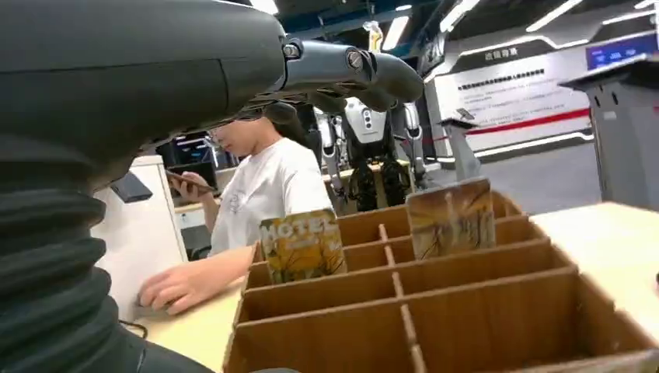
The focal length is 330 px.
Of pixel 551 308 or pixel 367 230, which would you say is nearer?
pixel 551 308

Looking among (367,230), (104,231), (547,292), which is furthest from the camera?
(104,231)

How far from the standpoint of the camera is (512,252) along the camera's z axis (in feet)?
0.672

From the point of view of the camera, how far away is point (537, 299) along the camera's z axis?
0.184 m

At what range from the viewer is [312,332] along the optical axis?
19.3 centimetres

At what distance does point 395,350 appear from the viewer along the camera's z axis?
0.191m

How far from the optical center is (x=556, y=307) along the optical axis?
0.605 ft

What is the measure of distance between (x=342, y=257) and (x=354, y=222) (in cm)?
3.6

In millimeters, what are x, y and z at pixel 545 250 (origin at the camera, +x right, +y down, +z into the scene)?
(130, 39, 204)

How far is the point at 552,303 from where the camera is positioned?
18.4 centimetres

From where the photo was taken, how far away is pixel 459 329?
0.189 metres

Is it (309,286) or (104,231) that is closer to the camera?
(309,286)

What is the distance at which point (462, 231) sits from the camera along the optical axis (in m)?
0.216

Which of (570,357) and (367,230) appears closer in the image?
(570,357)

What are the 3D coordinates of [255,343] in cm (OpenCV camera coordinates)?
(-4.7, 9.2, 19.5)

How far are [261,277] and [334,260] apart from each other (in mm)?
54

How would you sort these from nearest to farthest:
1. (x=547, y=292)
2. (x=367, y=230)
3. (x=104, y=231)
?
(x=547, y=292) < (x=367, y=230) < (x=104, y=231)

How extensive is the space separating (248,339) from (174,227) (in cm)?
49.3

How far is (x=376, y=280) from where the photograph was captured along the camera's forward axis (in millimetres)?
210

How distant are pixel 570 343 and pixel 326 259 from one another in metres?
0.152

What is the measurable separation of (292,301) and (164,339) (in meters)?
0.310

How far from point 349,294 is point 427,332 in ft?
0.167

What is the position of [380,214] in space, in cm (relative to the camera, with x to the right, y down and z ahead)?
(3.5, 2.1, 25.7)
